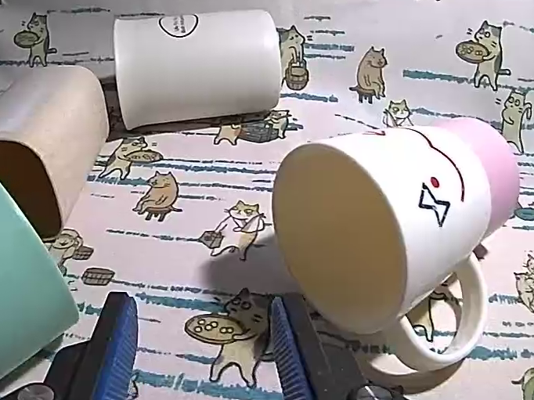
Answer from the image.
Query: I want to know how far the white cup at (189, 64) is from the cat-print cloth at (411, 12).
Result: around 0.177 metres
Query: For a 0.04 metres opening, is the white cup at (189, 64) narrow enough?
Result: no
Query: What's the span of the white cup at (189, 64) along its longest direction?
Result: around 0.109 metres
